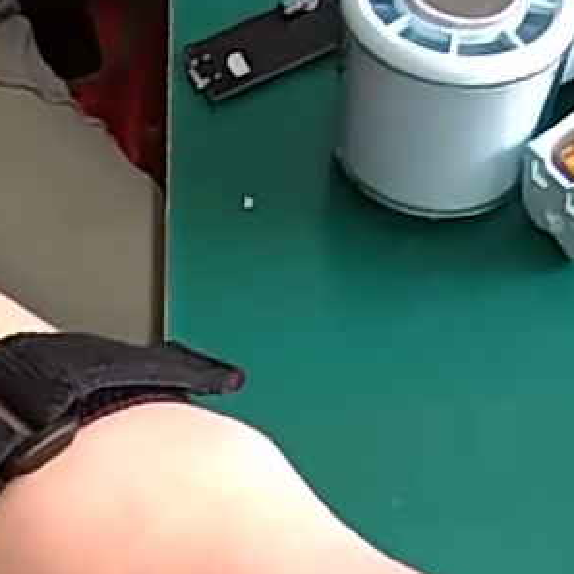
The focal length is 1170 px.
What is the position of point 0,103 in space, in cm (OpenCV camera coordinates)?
(-14.2, -9.1, 58.5)

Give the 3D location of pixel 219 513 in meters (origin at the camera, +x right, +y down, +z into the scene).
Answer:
(-0.011, 0.037, 0.189)

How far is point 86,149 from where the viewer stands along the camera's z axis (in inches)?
24.16

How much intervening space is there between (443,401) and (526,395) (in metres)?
0.021

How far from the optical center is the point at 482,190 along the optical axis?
1.023 feet

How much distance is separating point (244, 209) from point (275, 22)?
69 millimetres

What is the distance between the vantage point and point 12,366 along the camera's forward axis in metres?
0.205

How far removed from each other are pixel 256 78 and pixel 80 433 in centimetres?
18.0

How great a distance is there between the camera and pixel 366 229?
33.0 centimetres

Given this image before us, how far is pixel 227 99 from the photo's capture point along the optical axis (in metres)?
0.354

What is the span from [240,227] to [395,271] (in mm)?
46

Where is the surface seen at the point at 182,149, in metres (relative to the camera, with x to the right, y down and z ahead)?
(-0.031, -0.041, 0.352)

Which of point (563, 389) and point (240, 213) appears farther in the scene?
point (240, 213)

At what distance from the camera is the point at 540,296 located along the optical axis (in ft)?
1.030

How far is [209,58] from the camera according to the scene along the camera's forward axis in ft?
1.170

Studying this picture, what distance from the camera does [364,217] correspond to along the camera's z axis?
33.1 centimetres

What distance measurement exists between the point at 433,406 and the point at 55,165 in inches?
14.07

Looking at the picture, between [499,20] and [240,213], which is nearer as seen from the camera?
[499,20]

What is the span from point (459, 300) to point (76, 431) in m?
0.144

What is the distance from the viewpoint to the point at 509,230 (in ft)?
1.078
